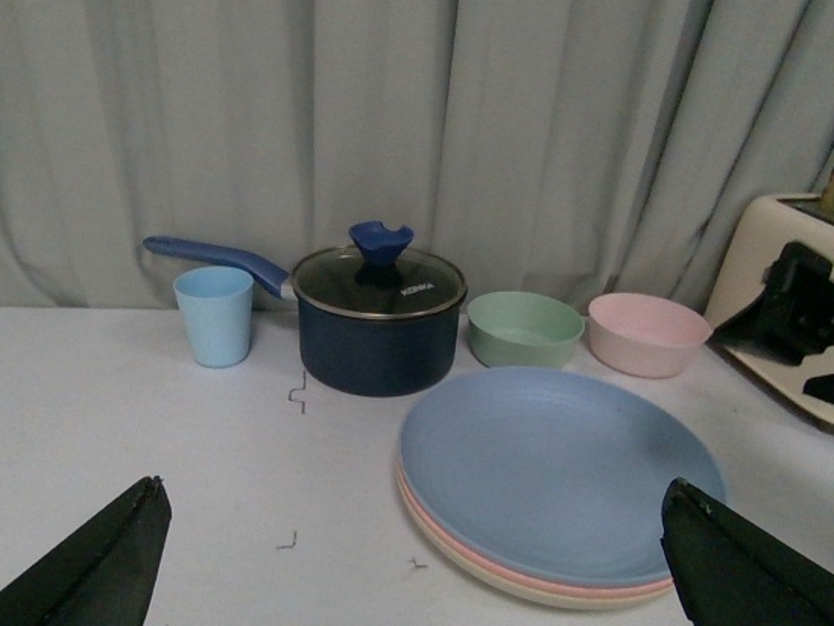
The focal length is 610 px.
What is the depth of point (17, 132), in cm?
58.2
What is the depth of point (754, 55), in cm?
55.1
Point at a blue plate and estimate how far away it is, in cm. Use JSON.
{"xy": [553, 468], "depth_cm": 47.4}
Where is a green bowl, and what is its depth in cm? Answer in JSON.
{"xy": [526, 325], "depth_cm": 67.3}
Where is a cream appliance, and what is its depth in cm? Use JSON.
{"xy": [773, 272], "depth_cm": 38.1}
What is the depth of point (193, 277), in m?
0.602
